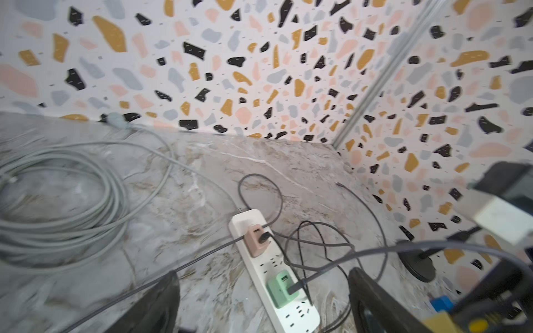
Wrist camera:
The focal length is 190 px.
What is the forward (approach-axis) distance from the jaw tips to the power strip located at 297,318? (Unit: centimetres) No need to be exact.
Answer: approximately 11 cm
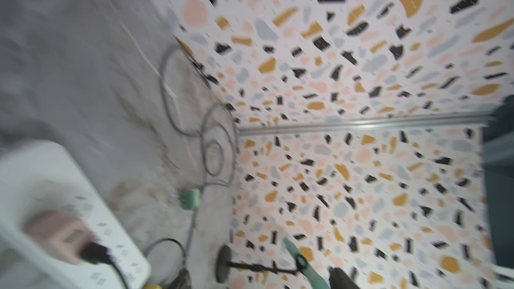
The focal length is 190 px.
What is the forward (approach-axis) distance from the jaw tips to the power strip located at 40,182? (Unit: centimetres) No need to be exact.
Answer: approximately 10 cm
